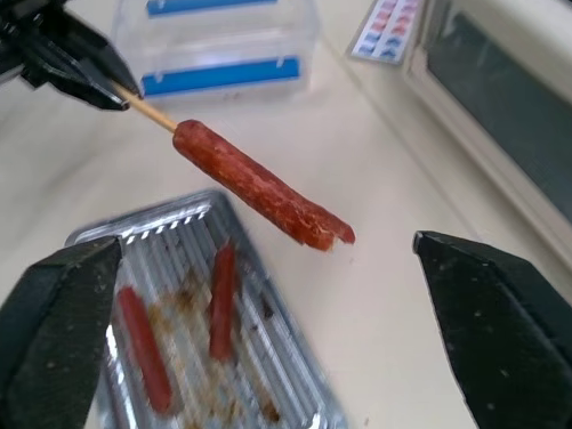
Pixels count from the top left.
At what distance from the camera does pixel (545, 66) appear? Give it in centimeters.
roughly 25.1 centimeters
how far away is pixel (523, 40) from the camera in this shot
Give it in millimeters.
roughly 259 millimeters
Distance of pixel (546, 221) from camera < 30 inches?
yes
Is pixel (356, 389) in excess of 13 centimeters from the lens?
yes
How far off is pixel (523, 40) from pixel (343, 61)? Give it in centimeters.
roughly 25.1 centimeters
